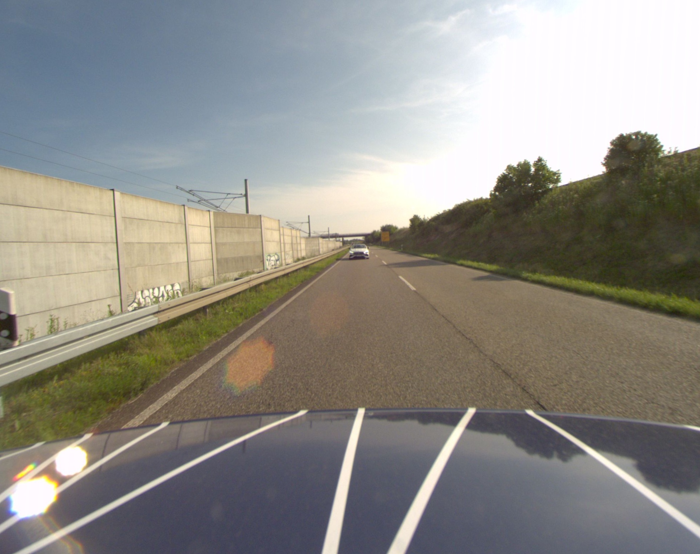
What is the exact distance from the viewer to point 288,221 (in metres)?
64.8

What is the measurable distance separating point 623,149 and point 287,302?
66.5 ft

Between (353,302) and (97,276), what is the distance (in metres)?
9.38

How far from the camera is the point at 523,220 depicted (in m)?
23.5

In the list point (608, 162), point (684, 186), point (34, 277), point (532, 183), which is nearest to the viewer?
point (34, 277)

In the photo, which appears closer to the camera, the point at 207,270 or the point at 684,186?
the point at 684,186

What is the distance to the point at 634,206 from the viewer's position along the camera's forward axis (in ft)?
43.7

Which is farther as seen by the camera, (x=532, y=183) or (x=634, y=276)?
(x=532, y=183)

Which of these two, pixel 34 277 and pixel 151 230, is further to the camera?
pixel 151 230

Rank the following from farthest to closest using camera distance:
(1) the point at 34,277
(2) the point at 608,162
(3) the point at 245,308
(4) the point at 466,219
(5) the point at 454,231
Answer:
(5) the point at 454,231, (4) the point at 466,219, (2) the point at 608,162, (1) the point at 34,277, (3) the point at 245,308

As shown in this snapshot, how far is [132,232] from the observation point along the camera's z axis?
1364 centimetres

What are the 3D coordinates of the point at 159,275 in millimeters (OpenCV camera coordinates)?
(-8700, -117, 15335)

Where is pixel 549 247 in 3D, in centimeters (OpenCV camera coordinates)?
(1049, -159, 1667)

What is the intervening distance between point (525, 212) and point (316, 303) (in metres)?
21.7

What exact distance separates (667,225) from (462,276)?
7.36 m

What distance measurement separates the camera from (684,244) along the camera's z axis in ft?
32.1

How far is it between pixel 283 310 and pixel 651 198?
1560 cm

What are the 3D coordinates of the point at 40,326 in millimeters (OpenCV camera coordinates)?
(-8877, 1367, 9908)

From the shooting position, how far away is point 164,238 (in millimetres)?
15723

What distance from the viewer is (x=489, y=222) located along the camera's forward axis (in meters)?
29.9

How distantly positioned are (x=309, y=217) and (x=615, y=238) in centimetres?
5494

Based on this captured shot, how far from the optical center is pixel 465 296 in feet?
30.6

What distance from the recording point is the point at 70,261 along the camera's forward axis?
10819 mm
